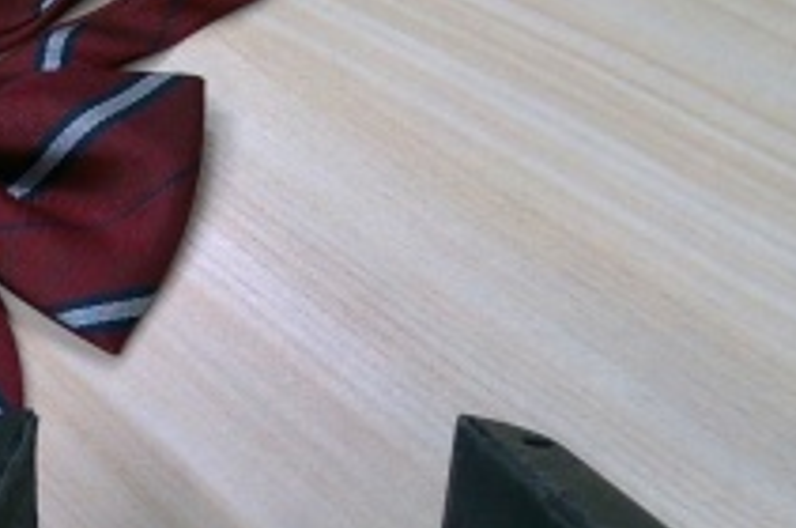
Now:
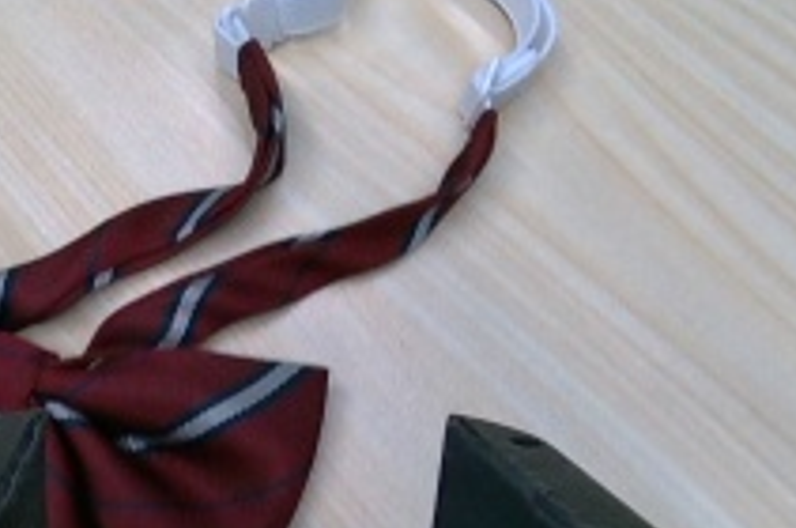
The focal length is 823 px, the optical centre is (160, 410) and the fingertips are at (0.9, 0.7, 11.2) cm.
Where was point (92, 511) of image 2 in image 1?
out of view
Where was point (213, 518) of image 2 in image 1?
[101, 233]
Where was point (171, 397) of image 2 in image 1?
[39, 116]
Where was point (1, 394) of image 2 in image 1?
out of view
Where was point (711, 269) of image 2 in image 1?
out of view
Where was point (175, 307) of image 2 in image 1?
[42, 54]
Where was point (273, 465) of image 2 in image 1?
[154, 166]
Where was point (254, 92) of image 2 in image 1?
out of view
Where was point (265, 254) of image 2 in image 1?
out of view
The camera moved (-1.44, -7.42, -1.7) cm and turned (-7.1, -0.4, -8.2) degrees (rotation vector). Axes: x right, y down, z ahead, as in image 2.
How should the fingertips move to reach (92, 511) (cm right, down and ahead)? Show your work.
In image 1: out of view, so can't triangulate
Depth by eye ~ 16.6 cm
Right of the camera = (x - centre x) * depth / focal length = (92 - 160) * 16.6 / 823 = -1.4 cm
Down from the camera = (y - centre y) * depth / focal length = (511 - 410) * 16.6 / 823 = 2.0 cm
From the fingertips = (right, down, depth) - fingertips = (-1.4, 2.0, 16.6) - (0.9, 0.7, 11.2) = (-2.3, 1.3, 5.4) cm
Between the fingers? no
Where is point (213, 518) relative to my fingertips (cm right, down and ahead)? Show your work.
In image 1: (101, 233)
Lens distortion: small
Without the rotation = (101, 233) rotated by (7.1, 0.4, 8.2) degrees = (139, 117)
Disparity in y = 117 - 518 = -401 px
Pixels from centre = 117 - 410 = -293 px
Depth = (focal length * move down - pixels from centre * move ahead) / disparity = (823 * (-7.42) - (-293) * (-1.7)) / (-401) = (-6106.66 - 498.1) / (-401) = -6604.76 / (-401) = 16.5 cm
Right of the camera = (x - centre x) * depth / focal length = (213 - 160) * 16.5 / 823 = 1.1 cm
Down from the camera = (y - centre y) * depth / focal length = (518 - 410) * 16.5 / 823 = 2.2 cm
From the fingertips = (right, down, depth) - fingertips = (1.1, 2.2, 16.5) - (0.9, 0.7, 11.2) = (0.2, 1.5, 5.3) cm
Between the fingers? no
